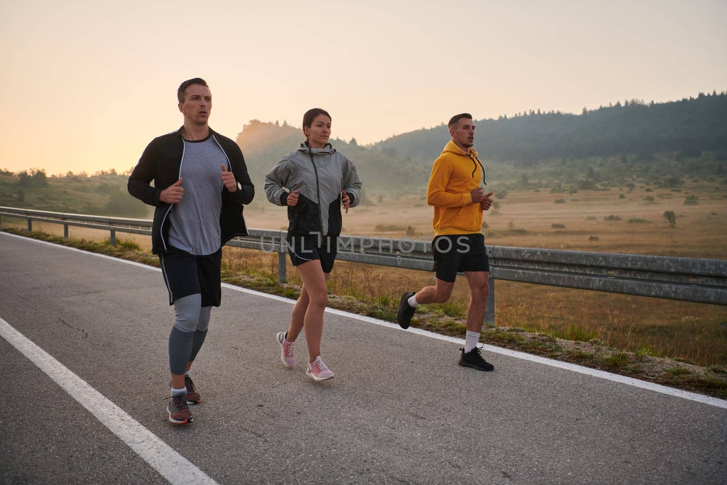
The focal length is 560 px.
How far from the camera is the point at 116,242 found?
15188mm

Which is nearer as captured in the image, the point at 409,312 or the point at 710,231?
the point at 409,312

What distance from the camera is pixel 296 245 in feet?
14.0

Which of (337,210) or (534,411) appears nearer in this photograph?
(534,411)

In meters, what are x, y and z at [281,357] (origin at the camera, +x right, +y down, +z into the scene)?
(-0.71, 0.98, 4.78)

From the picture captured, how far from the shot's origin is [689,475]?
2.74 m

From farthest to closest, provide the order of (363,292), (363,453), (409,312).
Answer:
(363,292), (409,312), (363,453)

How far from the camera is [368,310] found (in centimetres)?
696

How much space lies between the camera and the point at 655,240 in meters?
39.7

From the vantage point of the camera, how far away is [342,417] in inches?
139

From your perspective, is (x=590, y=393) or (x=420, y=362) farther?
(x=420, y=362)

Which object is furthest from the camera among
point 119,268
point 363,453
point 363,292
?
point 119,268

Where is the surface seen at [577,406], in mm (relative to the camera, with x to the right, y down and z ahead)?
(1414, 1085, 3695)

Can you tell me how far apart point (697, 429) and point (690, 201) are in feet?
264

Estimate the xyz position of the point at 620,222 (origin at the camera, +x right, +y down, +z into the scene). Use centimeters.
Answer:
(2516, -196, 5472)

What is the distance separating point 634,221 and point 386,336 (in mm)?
55107

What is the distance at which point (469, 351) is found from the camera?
468 centimetres

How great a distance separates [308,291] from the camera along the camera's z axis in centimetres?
431

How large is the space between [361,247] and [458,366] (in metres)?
3.71

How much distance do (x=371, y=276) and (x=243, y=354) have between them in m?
15.3

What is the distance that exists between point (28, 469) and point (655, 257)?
16.2ft

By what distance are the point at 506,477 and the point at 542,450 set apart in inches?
16.0

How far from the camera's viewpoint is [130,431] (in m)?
3.35
